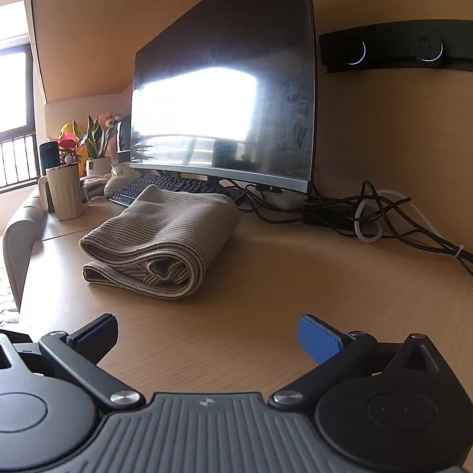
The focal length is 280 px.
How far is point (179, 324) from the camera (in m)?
0.23
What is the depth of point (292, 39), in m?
0.27
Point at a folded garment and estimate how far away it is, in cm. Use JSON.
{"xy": [161, 238], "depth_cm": 27.1}
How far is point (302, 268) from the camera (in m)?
0.33
